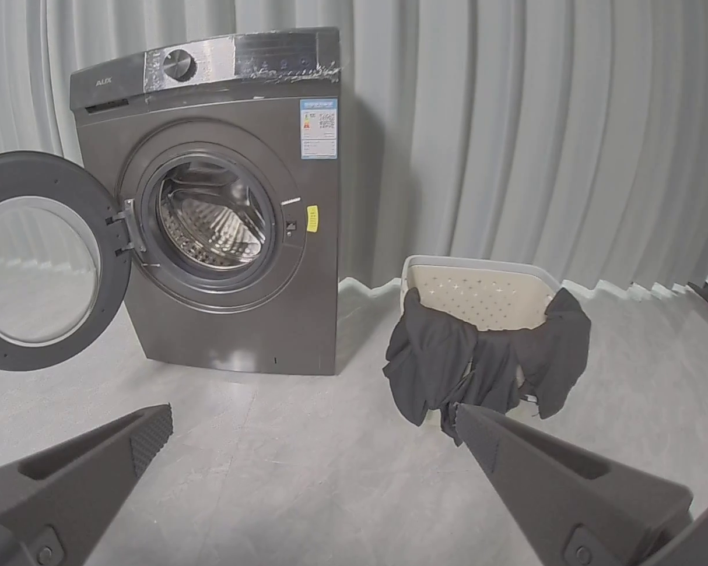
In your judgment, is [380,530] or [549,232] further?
[549,232]

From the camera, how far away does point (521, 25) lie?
2.476ft

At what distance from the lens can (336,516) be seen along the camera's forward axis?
543 mm

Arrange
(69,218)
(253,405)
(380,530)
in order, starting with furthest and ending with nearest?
(253,405)
(380,530)
(69,218)

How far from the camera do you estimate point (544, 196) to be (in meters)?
1.063

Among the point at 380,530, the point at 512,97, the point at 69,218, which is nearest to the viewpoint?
the point at 69,218

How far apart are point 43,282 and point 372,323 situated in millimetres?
1720

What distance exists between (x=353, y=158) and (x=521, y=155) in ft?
2.109

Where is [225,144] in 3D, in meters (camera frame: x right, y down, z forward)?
(-0.243, -0.267, 0.513)

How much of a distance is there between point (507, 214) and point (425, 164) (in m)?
0.403

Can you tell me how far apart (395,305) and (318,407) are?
0.552 meters

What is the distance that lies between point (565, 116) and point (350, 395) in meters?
1.234

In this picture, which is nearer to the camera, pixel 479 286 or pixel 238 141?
pixel 238 141

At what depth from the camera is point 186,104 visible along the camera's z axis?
45.5 cm

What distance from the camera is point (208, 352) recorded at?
793 millimetres

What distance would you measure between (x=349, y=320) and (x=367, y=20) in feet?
3.417

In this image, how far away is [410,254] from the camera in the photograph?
1.247 metres

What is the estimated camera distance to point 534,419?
751 mm

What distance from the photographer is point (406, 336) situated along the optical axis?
1.896 ft

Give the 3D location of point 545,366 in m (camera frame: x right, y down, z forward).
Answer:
(0.376, 0.167, 0.546)

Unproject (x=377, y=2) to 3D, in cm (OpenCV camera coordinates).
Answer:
(10.9, -88.1, 73.1)

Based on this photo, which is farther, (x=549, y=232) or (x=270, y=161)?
(x=549, y=232)

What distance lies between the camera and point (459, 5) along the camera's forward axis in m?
0.717
